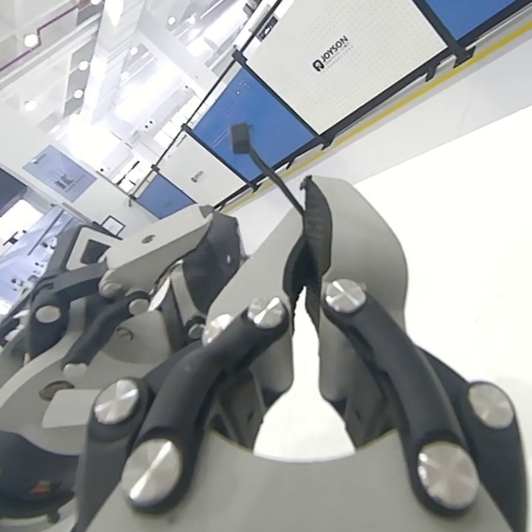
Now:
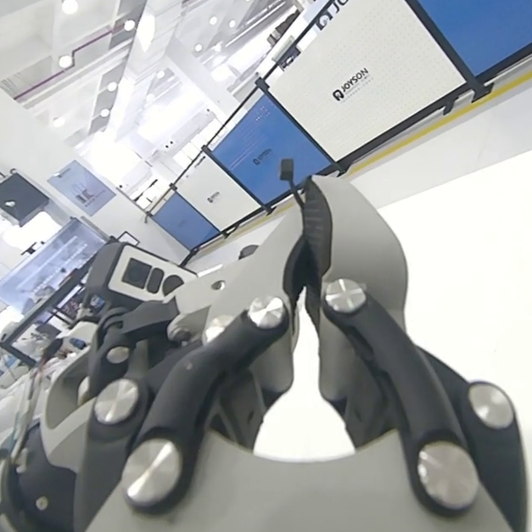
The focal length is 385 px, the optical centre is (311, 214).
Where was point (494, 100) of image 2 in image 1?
[476, 64]
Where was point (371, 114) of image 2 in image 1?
[352, 84]
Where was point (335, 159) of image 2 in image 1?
[318, 132]
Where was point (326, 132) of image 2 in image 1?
[307, 105]
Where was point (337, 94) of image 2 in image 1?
[317, 64]
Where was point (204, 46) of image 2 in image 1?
[177, 18]
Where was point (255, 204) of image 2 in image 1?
[241, 182]
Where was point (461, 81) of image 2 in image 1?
[442, 45]
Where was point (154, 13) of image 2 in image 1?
out of view
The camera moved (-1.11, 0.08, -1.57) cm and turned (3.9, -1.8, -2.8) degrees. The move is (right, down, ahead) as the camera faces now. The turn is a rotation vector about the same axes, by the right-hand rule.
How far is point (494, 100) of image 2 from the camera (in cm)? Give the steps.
In image 1: (476, 64)
Lens distortion: small
Without the rotation = (476, 64) rotated by (-3.9, 1.8, 2.8) degrees = (493, 100)
Shift in x = 493 - 494 = -1 px, too small to triangulate
Depth by eye ~ 219.1 cm
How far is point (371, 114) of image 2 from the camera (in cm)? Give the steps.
In image 1: (352, 84)
Lens distortion: small
Without the rotation = (352, 84) rotated by (-3.9, 1.8, 2.8) degrees = (369, 115)
Shift in x = 369 - 371 = -2 px, too small to triangulate
Depth by eye ~ 286.6 cm
